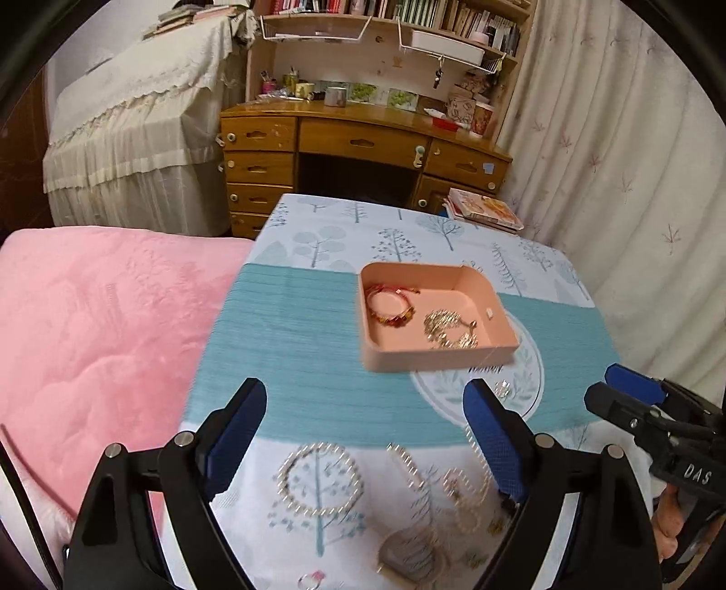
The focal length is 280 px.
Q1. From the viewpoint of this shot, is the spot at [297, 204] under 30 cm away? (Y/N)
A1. N.

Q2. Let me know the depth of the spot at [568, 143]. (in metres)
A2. 0.616 m.

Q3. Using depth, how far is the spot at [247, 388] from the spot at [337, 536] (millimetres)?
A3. 186 mm.

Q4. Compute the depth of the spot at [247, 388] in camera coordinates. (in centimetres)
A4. 9.7 cm.

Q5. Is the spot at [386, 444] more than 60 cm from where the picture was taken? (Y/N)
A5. N.

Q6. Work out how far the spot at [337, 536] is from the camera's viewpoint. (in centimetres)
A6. 17.9 cm.

